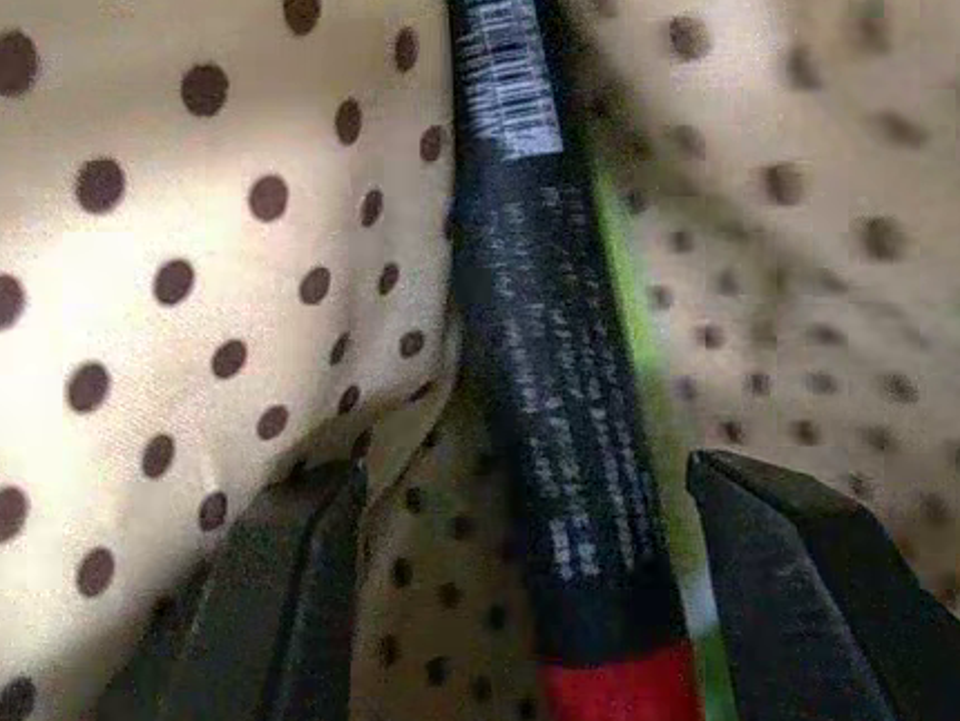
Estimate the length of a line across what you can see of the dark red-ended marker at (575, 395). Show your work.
True span ≈ 2.0 cm
Edge pixels: (487, 415), (635, 383)
Span in the image = √((635 − 487)² + (415 − 383)²) = 151 px
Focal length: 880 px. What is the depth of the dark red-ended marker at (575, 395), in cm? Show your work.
Depth = focal length × true span / span in the image = 880 × 2.0 / 151 = 11.7 cm
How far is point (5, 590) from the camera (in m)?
0.068
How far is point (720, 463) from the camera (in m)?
0.102
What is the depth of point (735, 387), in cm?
12.8
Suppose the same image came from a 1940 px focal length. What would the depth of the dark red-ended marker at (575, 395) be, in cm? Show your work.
Depth = focal length × true span / span in the image = 1940 × 2.0 / 151 = 25.7 cm
